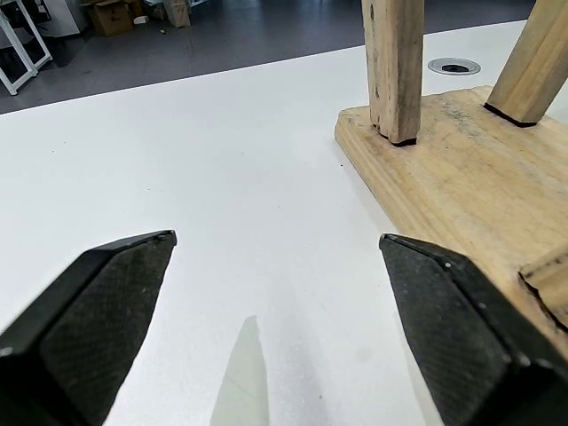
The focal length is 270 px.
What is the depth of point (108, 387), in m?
0.06
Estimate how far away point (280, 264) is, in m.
0.16
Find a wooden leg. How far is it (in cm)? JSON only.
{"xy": [393, 22], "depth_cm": 15.5}
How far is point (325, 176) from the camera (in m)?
0.21
